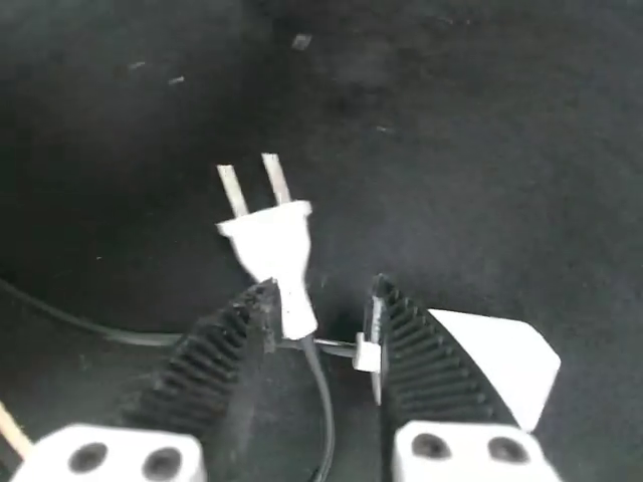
the depth at the white two-prong plug at x=266, y=242? Use a full sentence.
The white two-prong plug at x=266, y=242 has a depth from the camera of 13.6 centimeters.
From where this photo was taken, how far away is the surface at x=31, y=435? Use a full sentence.
The camera depth at the surface at x=31, y=435 is 16.1 centimeters.
Straight-line distance, the surface at x=330, y=189 to the white two-prong plug at x=266, y=242? Use a full sentence.
Measured in 3D, the distance from the surface at x=330, y=189 to the white two-prong plug at x=266, y=242 is 2.5 centimeters.
How far is the surface at x=451, y=285 to the surface at x=251, y=359? Use a full sentence.
The segment joining the surface at x=451, y=285 and the surface at x=251, y=359 has a length of 7.2 centimeters.
How far is the surface at x=417, y=467 from me, looking through this camera? Use a full sentence.
The estimated depth of the surface at x=417, y=467 from the camera is 7.1 centimeters.
